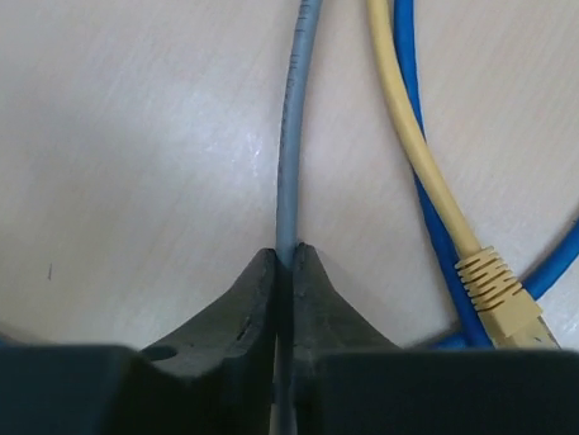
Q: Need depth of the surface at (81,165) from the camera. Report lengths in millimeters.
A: 155 millimeters
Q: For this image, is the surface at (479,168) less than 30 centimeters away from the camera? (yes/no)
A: yes
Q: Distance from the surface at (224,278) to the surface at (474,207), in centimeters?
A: 8 centimeters
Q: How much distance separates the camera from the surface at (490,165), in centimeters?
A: 15 centimeters
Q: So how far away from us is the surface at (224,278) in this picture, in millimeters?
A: 116 millimeters
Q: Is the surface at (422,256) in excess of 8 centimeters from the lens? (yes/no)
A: yes
